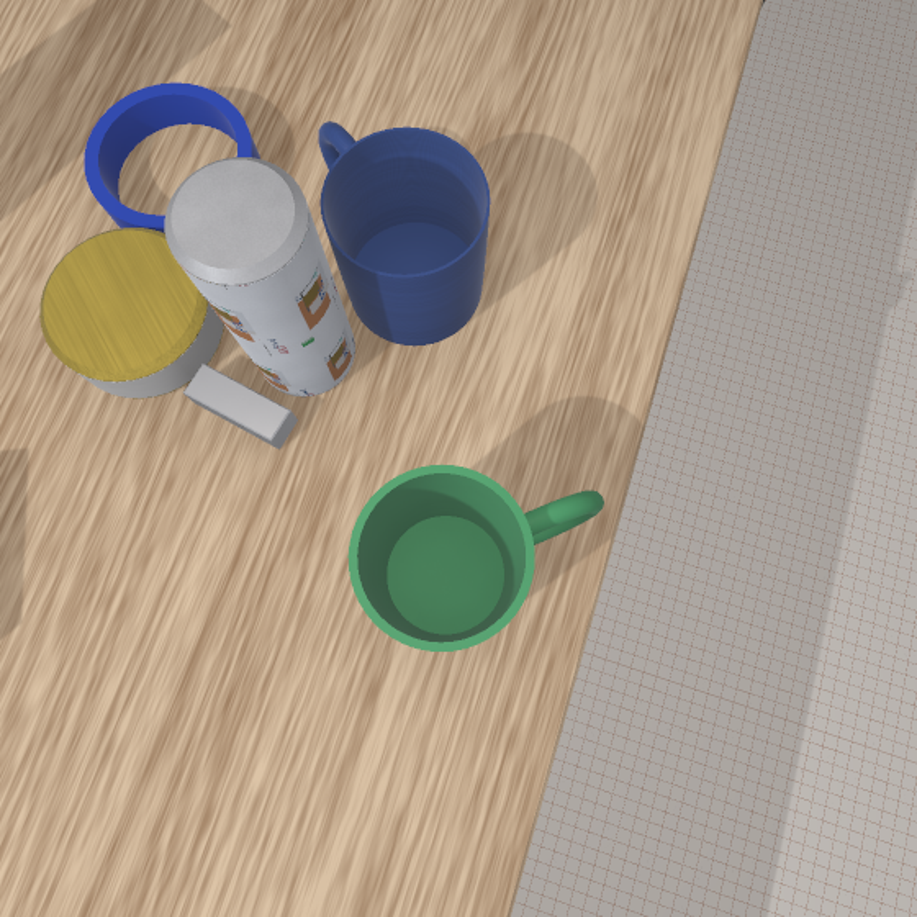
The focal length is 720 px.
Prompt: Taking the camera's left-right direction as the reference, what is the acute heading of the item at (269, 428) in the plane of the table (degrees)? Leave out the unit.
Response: 29

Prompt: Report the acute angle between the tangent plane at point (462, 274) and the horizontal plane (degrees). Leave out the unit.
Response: 90

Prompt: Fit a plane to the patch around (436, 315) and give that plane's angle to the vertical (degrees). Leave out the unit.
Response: 1

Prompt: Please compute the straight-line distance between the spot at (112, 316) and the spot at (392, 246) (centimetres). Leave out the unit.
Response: 15

